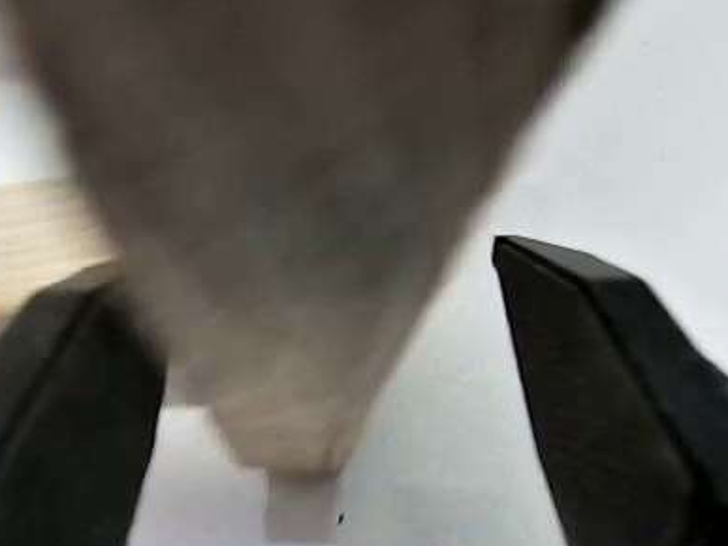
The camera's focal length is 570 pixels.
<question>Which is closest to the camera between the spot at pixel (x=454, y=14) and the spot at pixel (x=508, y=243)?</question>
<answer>The spot at pixel (x=454, y=14).</answer>
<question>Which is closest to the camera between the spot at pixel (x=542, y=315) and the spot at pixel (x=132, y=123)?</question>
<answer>The spot at pixel (x=132, y=123).</answer>
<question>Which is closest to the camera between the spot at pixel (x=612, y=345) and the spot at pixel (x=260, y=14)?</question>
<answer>The spot at pixel (x=260, y=14).</answer>
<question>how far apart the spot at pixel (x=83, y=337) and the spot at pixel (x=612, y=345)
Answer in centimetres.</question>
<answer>6.0 centimeters.</answer>
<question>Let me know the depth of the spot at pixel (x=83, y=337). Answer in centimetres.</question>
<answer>6.3 centimeters.</answer>
